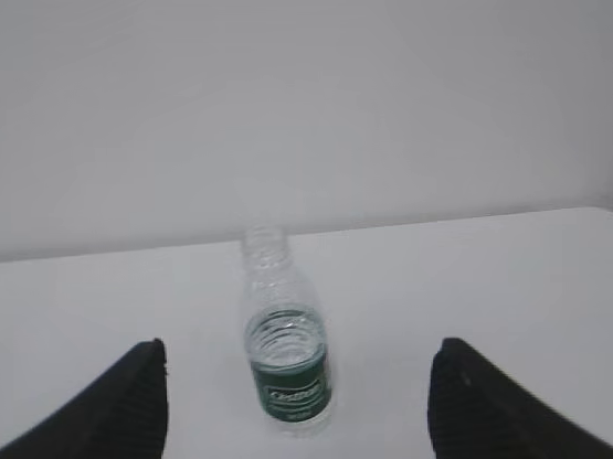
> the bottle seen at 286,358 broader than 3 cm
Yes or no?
yes
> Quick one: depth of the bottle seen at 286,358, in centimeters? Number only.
36.8
